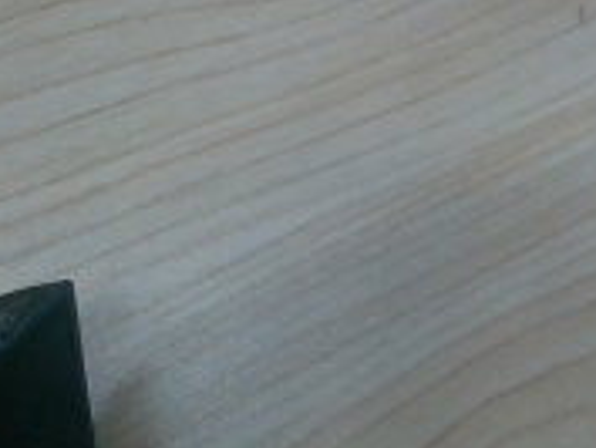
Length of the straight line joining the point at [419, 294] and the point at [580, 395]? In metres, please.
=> Roughly 0.026 m.
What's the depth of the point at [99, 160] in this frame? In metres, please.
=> Roughly 0.120 m.
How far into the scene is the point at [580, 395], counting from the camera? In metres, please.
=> Roughly 0.094 m.
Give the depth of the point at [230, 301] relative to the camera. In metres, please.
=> Roughly 0.106 m.
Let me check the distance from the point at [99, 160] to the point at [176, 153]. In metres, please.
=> Roughly 0.012 m.
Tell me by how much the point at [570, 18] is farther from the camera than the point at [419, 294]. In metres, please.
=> Roughly 0.023 m.
